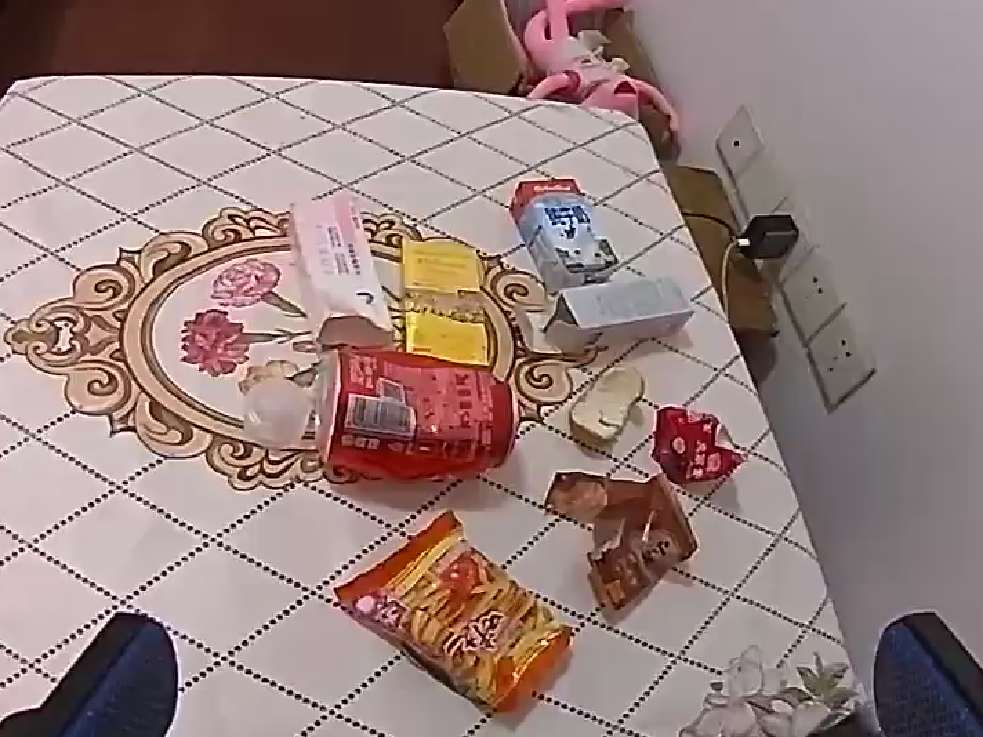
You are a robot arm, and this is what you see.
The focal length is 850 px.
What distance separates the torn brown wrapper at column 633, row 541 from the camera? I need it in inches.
19.8 in.
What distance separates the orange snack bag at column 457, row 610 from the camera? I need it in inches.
17.3 in.
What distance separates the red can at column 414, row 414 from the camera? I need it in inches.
17.9 in.
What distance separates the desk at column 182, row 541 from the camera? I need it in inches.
16.8 in.
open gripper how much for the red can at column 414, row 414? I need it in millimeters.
71 mm.
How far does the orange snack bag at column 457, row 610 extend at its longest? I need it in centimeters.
11.4 cm.
